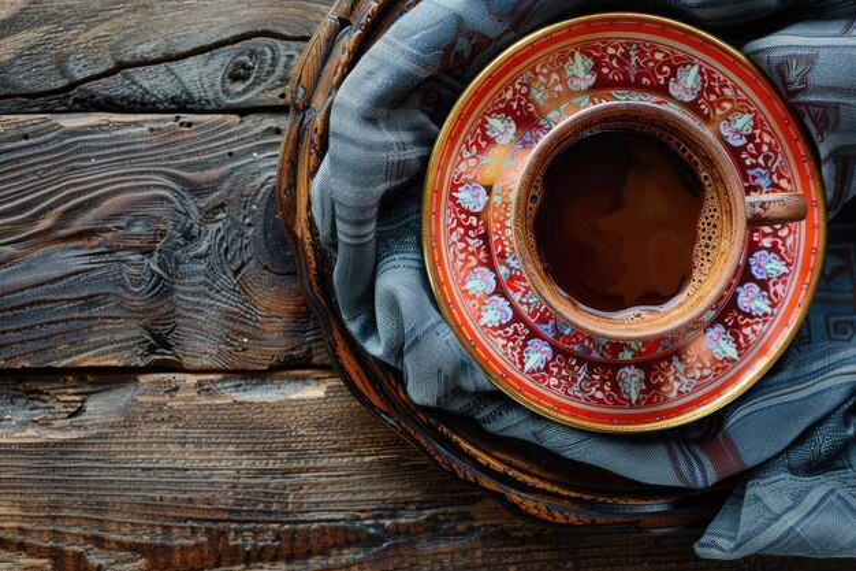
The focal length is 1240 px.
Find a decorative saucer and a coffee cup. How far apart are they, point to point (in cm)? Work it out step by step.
Decorative saucer: at (492, 252), depth ≈ 38.9 cm
Coffee cup: at (636, 219), depth ≈ 39.4 cm
Gap in the image plane ≈ 4.7 cm
Depth gap = 39.4 - 38.9 = 0.5 cm
Straight-line distance = √(gap in the image plane² + depth gap²) = √(4.7² + 0.5²) = 4.7 cm
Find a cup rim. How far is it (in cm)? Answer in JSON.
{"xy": [684, 301], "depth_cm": 38.3}
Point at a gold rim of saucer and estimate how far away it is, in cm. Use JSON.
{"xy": [741, 382], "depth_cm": 39.3}
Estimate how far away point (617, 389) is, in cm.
39.4
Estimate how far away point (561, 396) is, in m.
0.392
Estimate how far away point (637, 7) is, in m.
0.391
